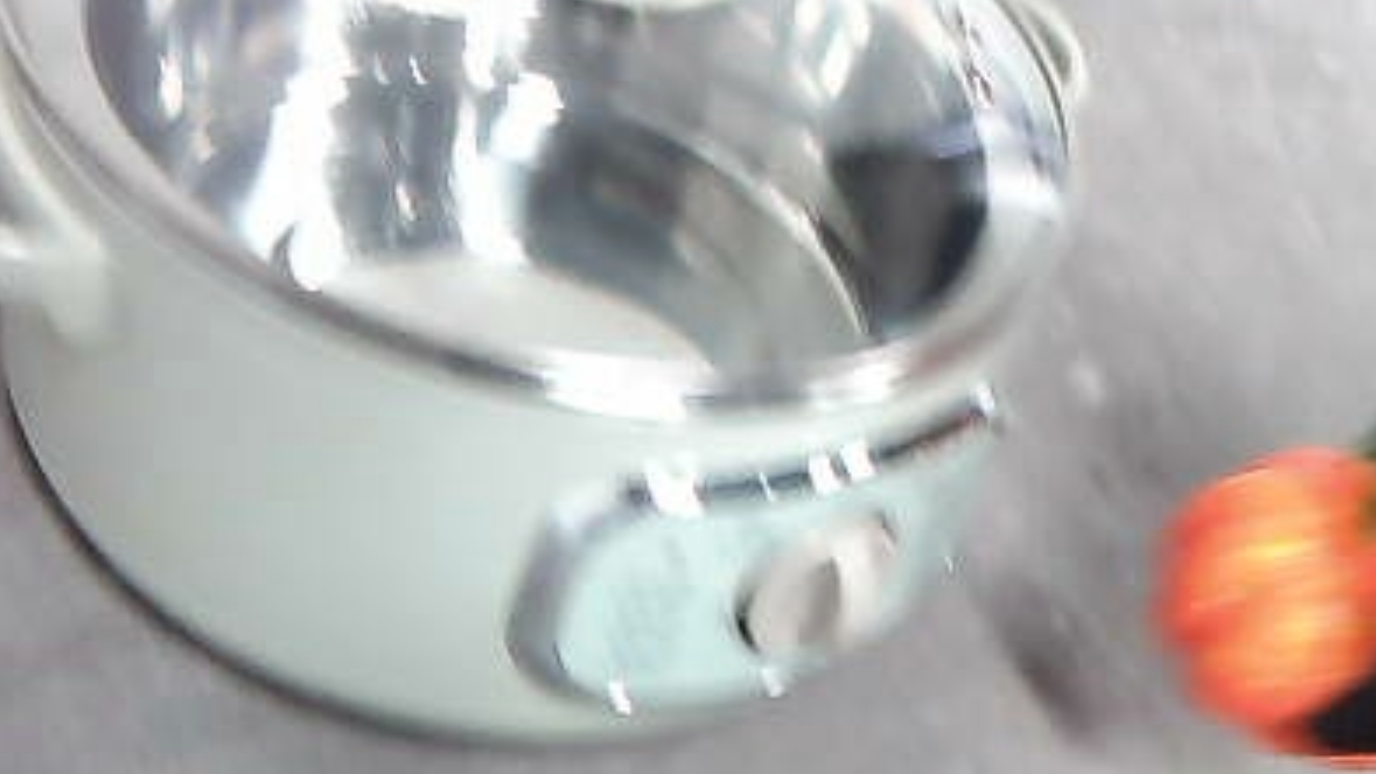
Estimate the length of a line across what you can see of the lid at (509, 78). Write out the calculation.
True span ≈ 24.7 cm
Edge pixels: (26, 78), (1069, 78)
Apparent span = 1069 - 26 = 1043 px
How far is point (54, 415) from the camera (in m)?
0.362
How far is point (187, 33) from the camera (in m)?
0.385
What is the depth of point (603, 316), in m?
0.504
